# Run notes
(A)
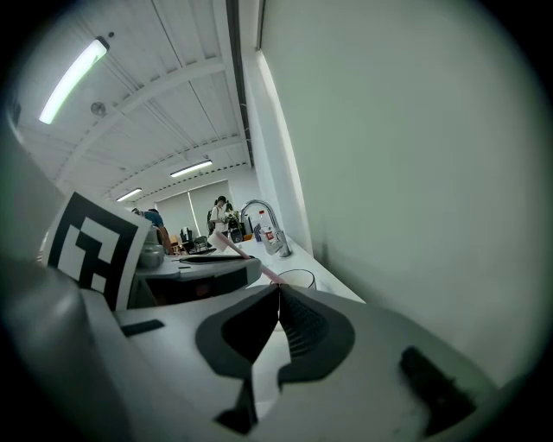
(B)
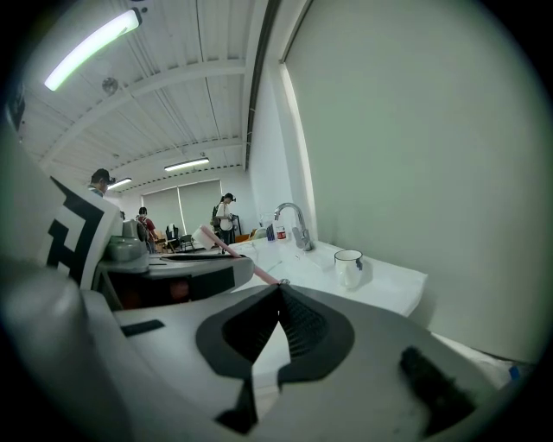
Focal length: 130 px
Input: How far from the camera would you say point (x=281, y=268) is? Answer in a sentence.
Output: In camera coordinates, point (x=281, y=268) has a depth of 80 cm.
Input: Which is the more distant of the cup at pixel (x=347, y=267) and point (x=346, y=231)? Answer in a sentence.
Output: From the camera's viewpoint, the farther of the cup at pixel (x=347, y=267) and point (x=346, y=231) is point (x=346, y=231).
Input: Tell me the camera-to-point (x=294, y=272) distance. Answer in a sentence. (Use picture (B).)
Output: Point (x=294, y=272) has a depth from the camera of 69 cm.
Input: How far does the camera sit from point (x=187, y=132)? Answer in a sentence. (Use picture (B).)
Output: The depth of point (x=187, y=132) is 212 cm.
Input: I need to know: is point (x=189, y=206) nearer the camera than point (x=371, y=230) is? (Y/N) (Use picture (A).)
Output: N
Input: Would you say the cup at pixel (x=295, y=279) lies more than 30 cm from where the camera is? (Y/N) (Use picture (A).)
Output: N
